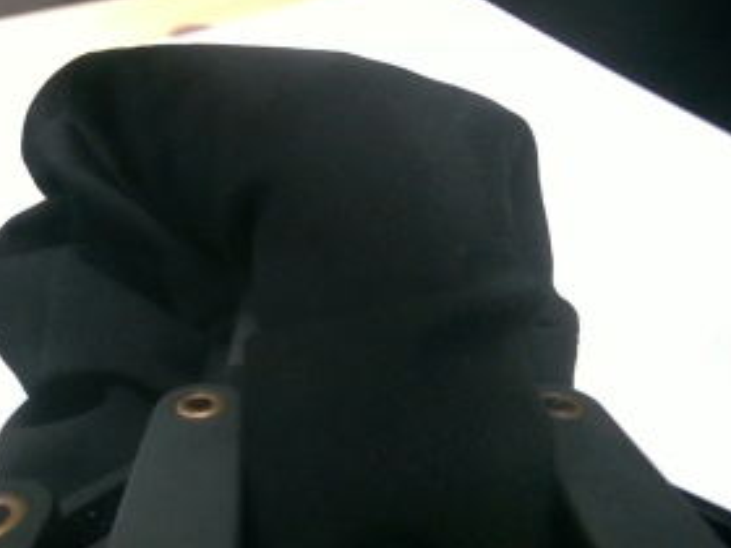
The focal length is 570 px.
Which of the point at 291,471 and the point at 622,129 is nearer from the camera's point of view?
the point at 291,471

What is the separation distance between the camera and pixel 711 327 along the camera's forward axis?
12.20 inches

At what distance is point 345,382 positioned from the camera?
7.4cm

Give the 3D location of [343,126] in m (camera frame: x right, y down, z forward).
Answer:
(-0.004, -0.025, 0.096)

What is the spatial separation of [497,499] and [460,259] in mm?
35

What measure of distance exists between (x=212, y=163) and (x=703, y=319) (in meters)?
0.292

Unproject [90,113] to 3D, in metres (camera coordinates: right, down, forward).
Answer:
(-0.062, -0.036, 0.121)

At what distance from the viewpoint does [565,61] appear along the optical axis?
0.474m

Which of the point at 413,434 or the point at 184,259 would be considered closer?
the point at 413,434

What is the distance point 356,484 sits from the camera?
0.066 meters

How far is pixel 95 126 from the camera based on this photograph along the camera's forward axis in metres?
0.120

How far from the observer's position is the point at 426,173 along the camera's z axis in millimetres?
93

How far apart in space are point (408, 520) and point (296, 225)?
1.84 inches

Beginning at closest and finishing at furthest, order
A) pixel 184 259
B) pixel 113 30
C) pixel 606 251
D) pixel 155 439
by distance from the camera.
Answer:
1. pixel 155 439
2. pixel 184 259
3. pixel 606 251
4. pixel 113 30

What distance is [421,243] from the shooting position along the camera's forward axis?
0.285 ft

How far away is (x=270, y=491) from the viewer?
2.52 inches

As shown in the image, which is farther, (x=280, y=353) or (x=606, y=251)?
(x=606, y=251)

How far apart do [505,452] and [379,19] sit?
0.437 meters

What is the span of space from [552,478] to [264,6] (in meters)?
0.433

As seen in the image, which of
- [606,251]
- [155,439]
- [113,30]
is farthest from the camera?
[113,30]

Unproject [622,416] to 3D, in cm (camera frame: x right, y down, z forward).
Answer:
(10.9, 6.1, 25.8)

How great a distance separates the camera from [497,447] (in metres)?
0.069

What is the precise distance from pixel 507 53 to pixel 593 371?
287 mm
